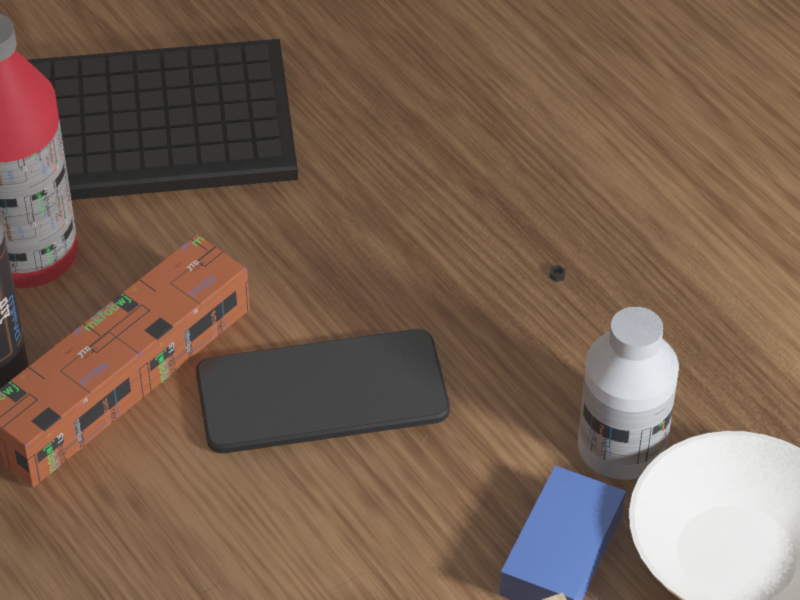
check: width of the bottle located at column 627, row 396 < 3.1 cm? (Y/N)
N.
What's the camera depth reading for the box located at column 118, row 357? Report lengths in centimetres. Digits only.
139
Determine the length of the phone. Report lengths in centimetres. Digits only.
15
